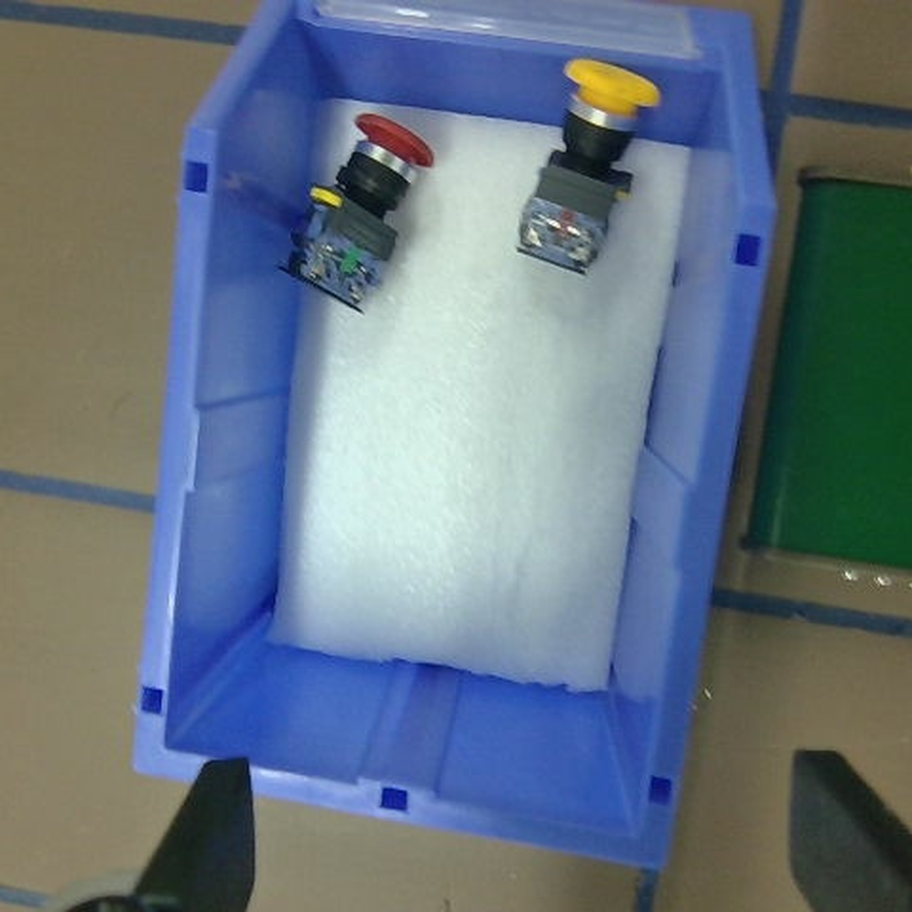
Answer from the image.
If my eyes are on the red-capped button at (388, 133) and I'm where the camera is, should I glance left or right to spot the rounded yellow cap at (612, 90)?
right
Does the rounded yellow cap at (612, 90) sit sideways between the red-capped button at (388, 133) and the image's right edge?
yes
